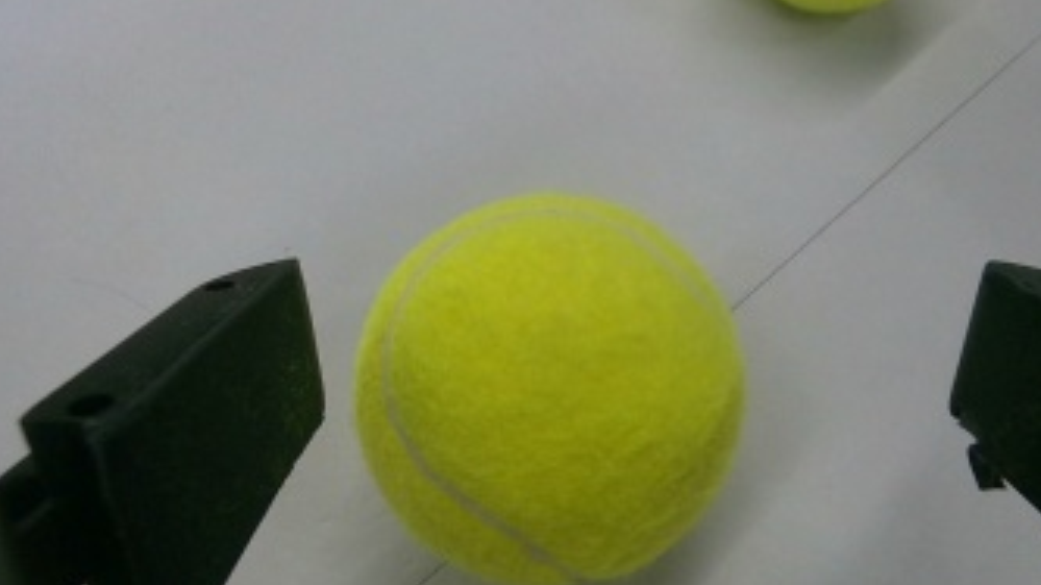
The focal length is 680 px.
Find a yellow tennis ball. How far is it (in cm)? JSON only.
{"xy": [551, 389], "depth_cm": 8.9}
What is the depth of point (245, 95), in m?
0.184
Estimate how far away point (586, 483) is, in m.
0.091
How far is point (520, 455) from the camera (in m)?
0.089
